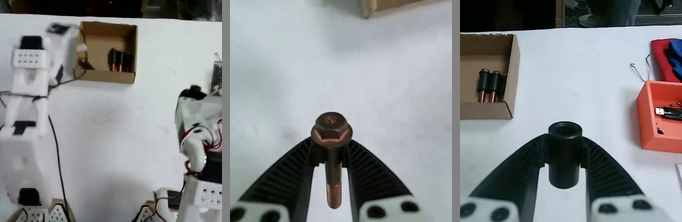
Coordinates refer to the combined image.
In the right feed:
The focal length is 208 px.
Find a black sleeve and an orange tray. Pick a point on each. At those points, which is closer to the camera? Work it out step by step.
Black sleeve: pixel (564, 155), depth ≈ 12.2 cm
Orange tray: pixel (677, 139), depth ≈ 28.6 cm
Comparison: 12.2 < 28.6
Closer: black sleeve
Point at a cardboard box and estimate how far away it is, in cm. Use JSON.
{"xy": [465, 111], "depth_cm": 32.0}
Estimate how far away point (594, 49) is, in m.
0.434
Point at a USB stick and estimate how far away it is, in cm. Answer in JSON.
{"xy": [672, 112], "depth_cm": 34.9}
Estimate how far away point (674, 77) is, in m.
0.376
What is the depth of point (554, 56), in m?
0.421
